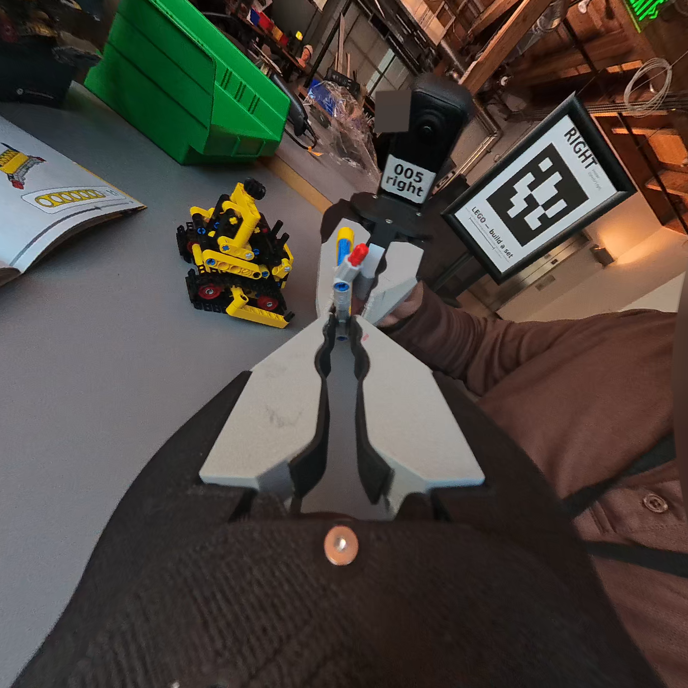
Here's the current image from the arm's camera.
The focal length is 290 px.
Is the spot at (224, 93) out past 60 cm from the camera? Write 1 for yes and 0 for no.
0
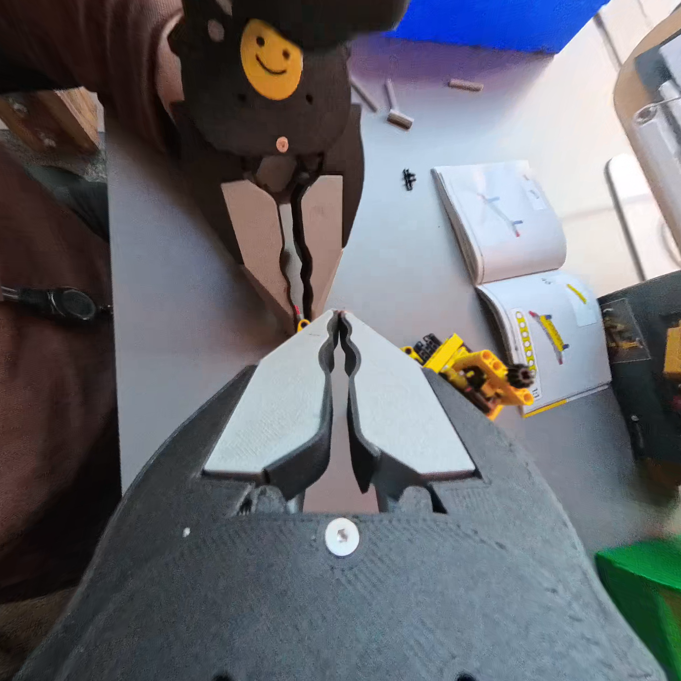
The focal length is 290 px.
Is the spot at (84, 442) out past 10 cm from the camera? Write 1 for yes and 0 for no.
1
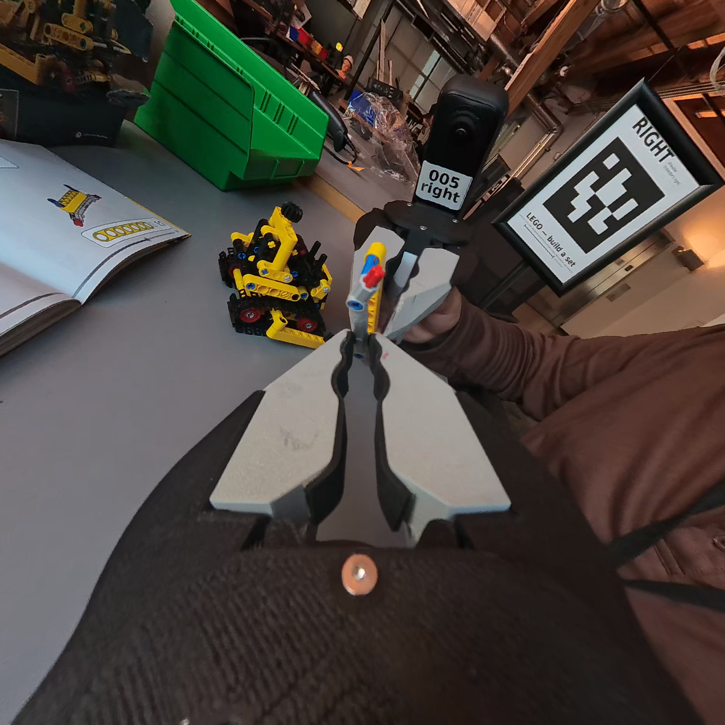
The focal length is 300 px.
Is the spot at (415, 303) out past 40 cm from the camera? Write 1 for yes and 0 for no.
0
